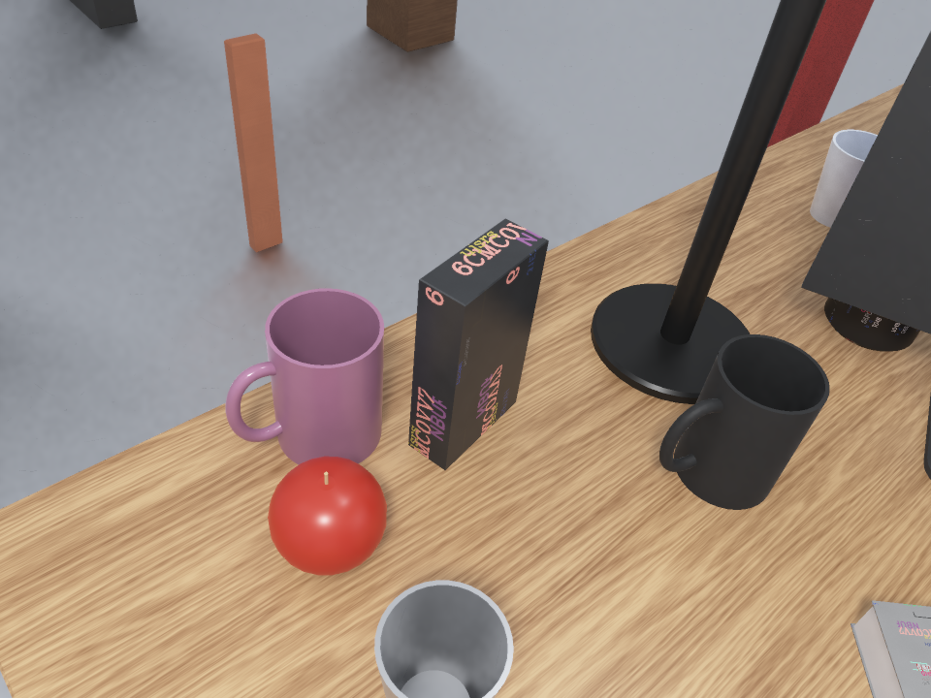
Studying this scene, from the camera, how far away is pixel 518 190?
2418 millimetres

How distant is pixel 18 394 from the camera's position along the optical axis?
5.476ft

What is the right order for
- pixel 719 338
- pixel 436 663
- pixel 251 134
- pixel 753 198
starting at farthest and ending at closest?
pixel 251 134 → pixel 753 198 → pixel 719 338 → pixel 436 663

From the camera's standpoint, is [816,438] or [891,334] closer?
[816,438]

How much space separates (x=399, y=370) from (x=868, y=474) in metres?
0.397

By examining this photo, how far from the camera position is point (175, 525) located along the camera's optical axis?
0.545 metres

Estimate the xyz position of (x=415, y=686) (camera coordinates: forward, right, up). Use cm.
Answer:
(47.7, -3.1, -20.7)

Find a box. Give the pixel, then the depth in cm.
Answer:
(472, 339), 51.8 cm

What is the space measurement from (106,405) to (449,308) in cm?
140.6

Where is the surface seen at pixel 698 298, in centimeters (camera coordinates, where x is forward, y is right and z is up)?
(66.9, 20.0, 4.4)

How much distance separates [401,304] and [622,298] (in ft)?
4.197

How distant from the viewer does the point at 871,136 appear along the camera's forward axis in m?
0.874

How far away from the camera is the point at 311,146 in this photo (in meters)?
2.490

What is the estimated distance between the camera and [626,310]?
73.5 centimetres

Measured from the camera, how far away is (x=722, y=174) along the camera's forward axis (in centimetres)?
59.5

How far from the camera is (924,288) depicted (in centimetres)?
61.9

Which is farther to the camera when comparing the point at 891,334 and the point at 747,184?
the point at 891,334

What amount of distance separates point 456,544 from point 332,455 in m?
0.112
